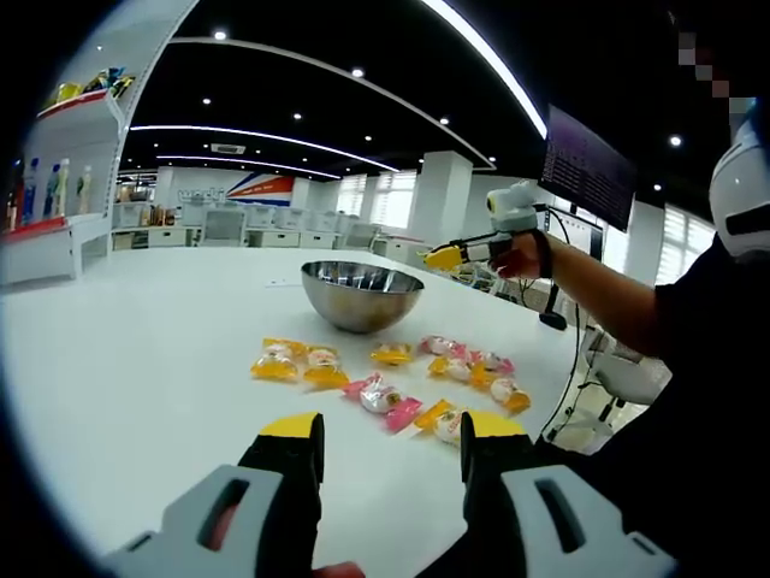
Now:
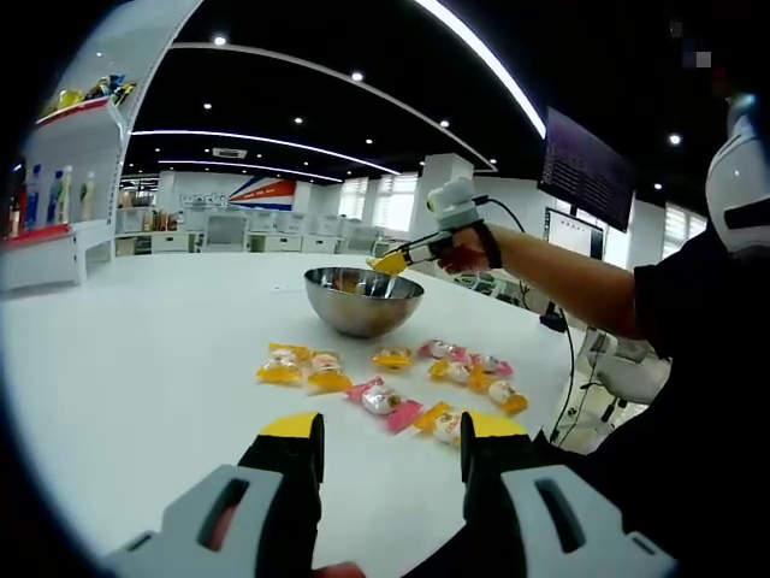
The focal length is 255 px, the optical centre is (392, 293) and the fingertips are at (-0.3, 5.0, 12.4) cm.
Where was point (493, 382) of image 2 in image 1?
[495, 379]
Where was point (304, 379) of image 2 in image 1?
[300, 376]
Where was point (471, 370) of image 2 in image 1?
[472, 367]
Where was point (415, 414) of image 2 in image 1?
[415, 413]
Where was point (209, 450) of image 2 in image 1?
[208, 449]
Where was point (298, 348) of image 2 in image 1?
[294, 343]
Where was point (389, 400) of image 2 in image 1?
[388, 398]
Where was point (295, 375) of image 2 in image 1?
[290, 371]
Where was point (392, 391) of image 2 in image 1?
[391, 389]
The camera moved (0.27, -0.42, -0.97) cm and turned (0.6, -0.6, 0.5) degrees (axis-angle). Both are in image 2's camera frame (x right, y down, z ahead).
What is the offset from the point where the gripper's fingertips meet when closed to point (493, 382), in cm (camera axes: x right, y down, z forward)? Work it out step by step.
Same point in image 1: (495, 379)
Lens distortion: small
Corrected for the turn = (495, 379) rotated by (-0.6, 0.6, -0.5) degrees = (499, 381)
Parallax in x = 499 - 493 = 6 px, too small to triangulate
Depth: about 30.4 cm
Right of the camera: about 13.4 cm
Down from the camera: about 11.8 cm
Offset = (right, down, depth) - fingertips = (13.4, 11.8, 30.4) - (-0.3, 5.0, 12.4) = (13.7, 6.8, 18.0) cm
Would closing now pinch that exact spot? no
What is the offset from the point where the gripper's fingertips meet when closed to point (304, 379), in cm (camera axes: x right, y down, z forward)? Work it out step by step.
Same point in image 1: (300, 376)
Lens distortion: small
Corrected for the turn = (300, 376) rotated by (-0.6, 0.6, -0.5) degrees = (303, 379)
Parallax in x = 303 - 304 = -1 px, too small to triangulate
Depth: about 27.1 cm
Right of the camera: about -10.2 cm
Down from the camera: about 10.0 cm
Offset = (right, down, depth) - fingertips = (-10.2, 10.0, 27.1) - (-0.3, 5.0, 12.4) = (-9.9, 5.0, 14.7) cm
Would closing now pinch that exact spot? no
